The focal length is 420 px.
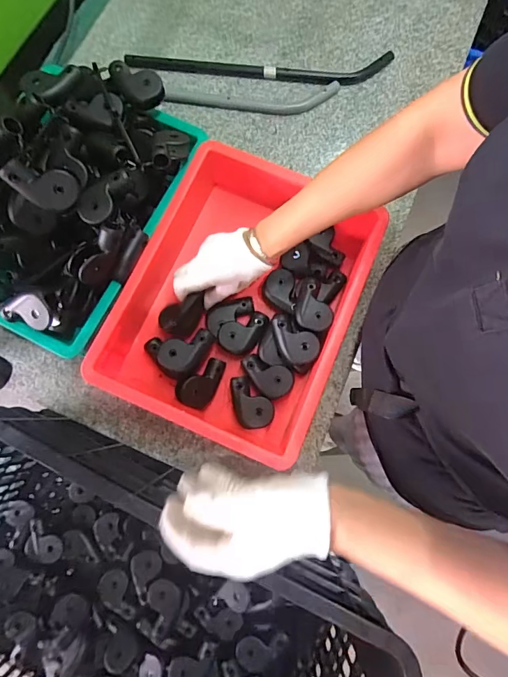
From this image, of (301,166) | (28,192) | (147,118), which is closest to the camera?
(28,192)

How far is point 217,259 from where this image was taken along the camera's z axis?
0.50 meters

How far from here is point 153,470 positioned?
585 millimetres

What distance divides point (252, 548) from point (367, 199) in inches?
13.29

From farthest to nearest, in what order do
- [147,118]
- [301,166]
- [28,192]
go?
1. [301,166]
2. [147,118]
3. [28,192]

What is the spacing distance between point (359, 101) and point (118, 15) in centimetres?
42.7

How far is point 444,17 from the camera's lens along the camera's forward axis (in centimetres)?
63.1

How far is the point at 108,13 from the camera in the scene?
0.64 m

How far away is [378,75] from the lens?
0.62 meters

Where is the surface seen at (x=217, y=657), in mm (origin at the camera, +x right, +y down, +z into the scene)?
(-46, 403, 577)

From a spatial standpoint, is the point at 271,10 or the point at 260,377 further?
the point at 271,10

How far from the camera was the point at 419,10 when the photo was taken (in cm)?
63.3

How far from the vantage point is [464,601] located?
295 millimetres

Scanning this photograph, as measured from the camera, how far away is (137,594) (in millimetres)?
611

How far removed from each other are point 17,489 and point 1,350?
234 millimetres

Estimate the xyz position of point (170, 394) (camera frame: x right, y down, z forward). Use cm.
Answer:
(-10.7, 6.8, 55.1)

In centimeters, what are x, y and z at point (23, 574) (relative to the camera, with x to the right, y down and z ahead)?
(-32.7, 32.9, 63.4)

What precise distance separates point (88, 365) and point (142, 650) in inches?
15.91

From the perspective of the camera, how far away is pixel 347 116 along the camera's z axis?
2.020 feet

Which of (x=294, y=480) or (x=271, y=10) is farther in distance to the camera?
(x=271, y=10)

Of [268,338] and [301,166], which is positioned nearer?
[268,338]

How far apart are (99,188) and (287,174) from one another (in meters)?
0.23

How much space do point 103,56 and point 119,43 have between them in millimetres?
39
